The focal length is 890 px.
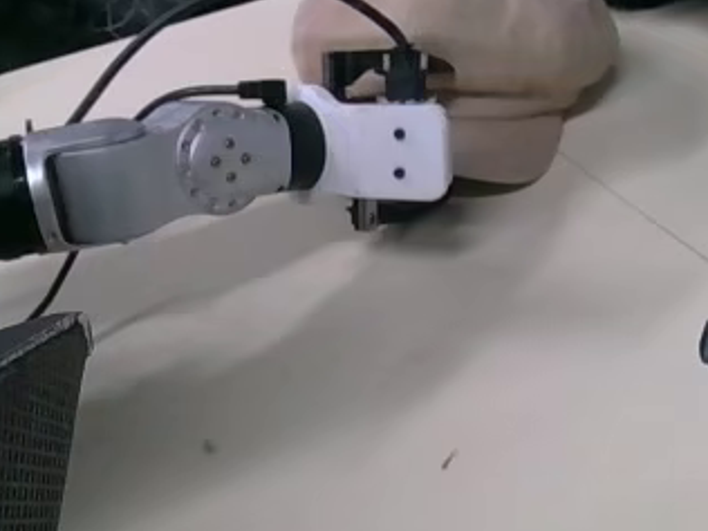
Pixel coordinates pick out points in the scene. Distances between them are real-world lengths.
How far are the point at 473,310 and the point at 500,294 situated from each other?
0.064 feet

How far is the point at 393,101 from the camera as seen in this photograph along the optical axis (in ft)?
1.510

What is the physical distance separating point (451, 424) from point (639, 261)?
0.526ft

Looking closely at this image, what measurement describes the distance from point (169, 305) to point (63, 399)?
405 mm

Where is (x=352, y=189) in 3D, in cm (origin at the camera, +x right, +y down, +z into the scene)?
(-0.1, -3.8, 44.6)

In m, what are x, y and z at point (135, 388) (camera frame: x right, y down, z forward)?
(-0.111, 0.063, 0.441)

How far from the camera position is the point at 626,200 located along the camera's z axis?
1.795 ft

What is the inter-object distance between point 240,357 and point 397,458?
0.339ft

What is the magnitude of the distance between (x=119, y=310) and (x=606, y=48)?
1.202 feet

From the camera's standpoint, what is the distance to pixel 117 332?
0.475 m

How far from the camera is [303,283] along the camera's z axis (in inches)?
19.62

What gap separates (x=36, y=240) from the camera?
39.3cm

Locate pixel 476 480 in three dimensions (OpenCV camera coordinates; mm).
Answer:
(52, 92, 385)

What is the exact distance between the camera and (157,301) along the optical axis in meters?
0.492

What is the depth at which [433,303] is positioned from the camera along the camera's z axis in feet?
1.577

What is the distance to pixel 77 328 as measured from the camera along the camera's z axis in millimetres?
93

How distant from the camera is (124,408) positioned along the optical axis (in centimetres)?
43.1

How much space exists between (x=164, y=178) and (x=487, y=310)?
0.184 metres
